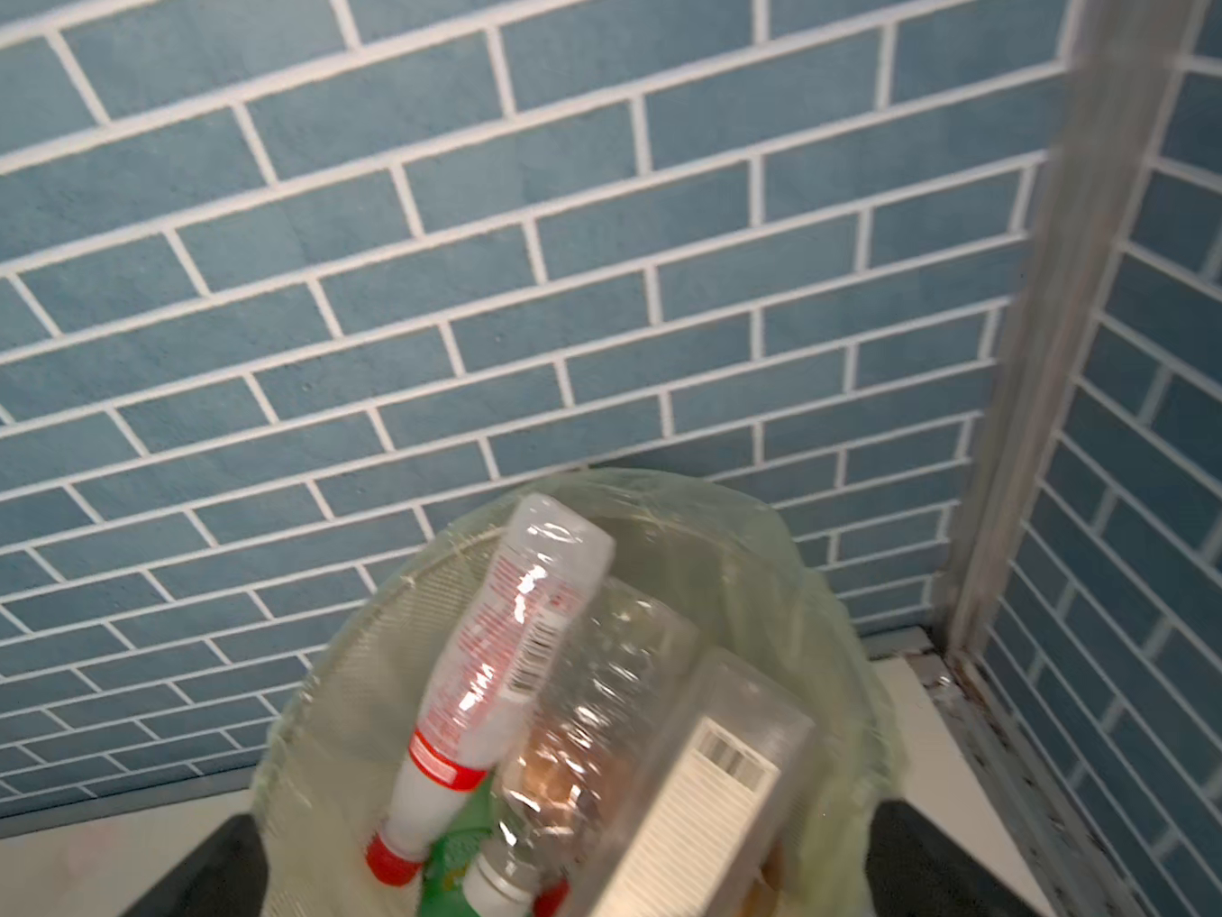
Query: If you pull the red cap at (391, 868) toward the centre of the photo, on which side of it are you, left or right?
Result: Right.
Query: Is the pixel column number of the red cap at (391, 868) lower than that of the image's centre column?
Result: Yes.
